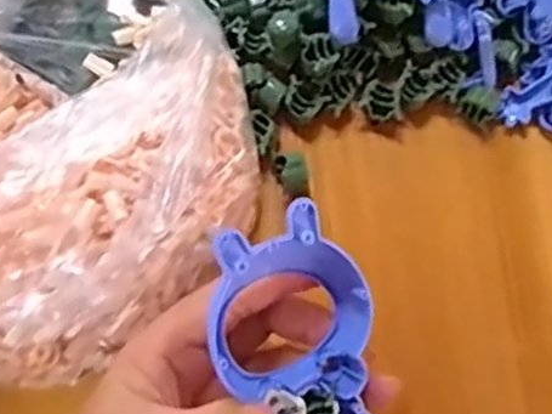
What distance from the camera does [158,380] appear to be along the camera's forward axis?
0.925 feet

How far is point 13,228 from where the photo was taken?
30.9 centimetres

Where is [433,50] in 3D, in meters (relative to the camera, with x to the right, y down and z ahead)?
(0.078, -0.077, 0.368)

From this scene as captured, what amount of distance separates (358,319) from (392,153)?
11.2 centimetres

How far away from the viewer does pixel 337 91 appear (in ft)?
1.191

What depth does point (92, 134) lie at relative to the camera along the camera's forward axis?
0.317 meters

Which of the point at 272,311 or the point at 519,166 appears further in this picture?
the point at 519,166

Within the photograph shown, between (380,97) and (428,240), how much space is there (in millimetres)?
72

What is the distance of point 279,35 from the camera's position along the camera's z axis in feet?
1.174

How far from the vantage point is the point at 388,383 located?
0.935ft

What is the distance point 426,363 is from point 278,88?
14.3 centimetres

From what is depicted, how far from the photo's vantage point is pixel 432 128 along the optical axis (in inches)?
14.56

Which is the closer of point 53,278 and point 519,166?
point 53,278

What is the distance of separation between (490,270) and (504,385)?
0.051 metres

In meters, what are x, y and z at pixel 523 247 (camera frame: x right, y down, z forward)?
(0.115, 0.018, 0.355)

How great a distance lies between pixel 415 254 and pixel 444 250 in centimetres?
1.4

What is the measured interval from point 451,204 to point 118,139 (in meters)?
0.158

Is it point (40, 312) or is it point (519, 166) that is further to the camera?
point (519, 166)

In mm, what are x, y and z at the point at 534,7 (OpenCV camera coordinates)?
(125, -97, 362)

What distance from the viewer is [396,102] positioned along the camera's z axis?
14.28 inches

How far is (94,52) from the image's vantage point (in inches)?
13.52
